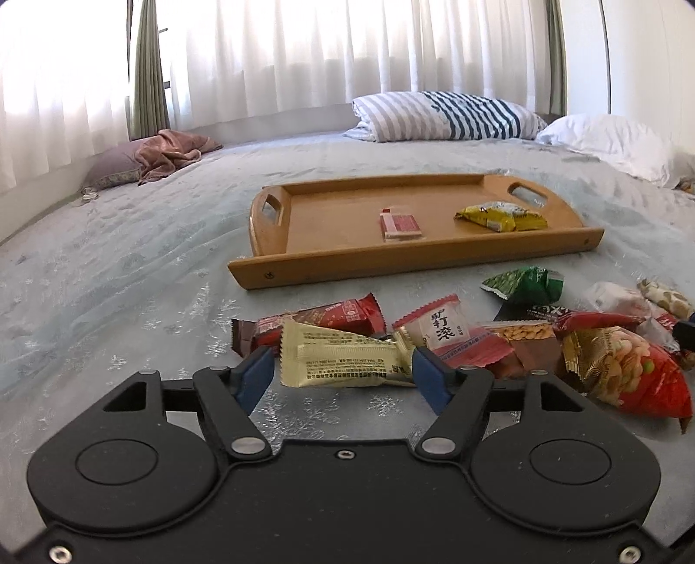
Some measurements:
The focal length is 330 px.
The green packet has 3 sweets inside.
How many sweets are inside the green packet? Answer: 3 sweets
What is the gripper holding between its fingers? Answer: a pale yellow snack packet
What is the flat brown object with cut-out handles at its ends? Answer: a wooden tray
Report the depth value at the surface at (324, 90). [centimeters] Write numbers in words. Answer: One hundred forty-nine centimetres.
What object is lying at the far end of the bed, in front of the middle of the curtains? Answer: a striped pillow
